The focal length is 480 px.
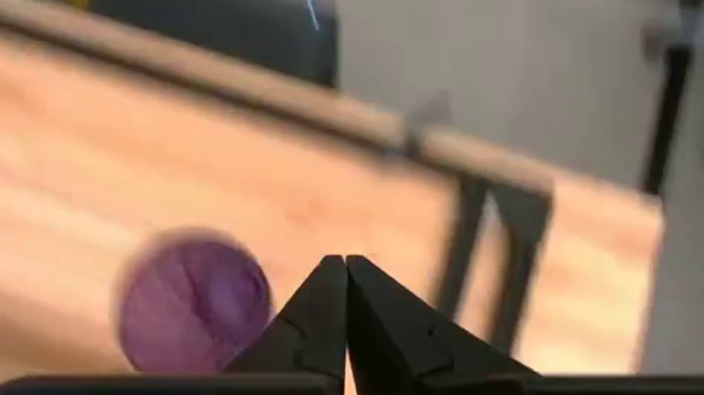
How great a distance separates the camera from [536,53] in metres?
1.466

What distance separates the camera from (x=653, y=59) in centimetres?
151.4

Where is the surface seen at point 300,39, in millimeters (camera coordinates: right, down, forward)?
(-93, -285, 848)

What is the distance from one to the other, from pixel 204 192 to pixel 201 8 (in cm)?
53.1

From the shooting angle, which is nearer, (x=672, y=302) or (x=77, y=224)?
(x=77, y=224)

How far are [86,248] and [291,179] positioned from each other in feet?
0.645

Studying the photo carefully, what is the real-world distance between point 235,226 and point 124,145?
13.0 centimetres

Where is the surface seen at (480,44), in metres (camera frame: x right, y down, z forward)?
(0.378, -0.453, 1.447)

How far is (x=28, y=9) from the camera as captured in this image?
0.428 metres

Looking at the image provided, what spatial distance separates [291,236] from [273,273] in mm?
37

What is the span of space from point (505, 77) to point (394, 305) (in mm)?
1478

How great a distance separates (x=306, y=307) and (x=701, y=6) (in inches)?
76.54

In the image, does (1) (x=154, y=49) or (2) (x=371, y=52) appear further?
(2) (x=371, y=52)

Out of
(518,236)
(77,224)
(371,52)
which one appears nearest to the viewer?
(77,224)

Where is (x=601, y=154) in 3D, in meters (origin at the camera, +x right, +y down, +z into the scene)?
(0.716, -0.126, 1.441)

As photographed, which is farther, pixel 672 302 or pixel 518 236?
pixel 672 302

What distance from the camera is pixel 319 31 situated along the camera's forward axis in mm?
865

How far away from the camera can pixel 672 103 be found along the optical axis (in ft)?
4.945

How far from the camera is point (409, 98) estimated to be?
1.389 metres

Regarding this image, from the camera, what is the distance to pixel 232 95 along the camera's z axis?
1.474 ft

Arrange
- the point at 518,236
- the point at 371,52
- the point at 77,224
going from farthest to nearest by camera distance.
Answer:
the point at 371,52 > the point at 518,236 > the point at 77,224

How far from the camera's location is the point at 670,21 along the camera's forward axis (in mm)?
1542

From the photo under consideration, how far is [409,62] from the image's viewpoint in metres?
1.408
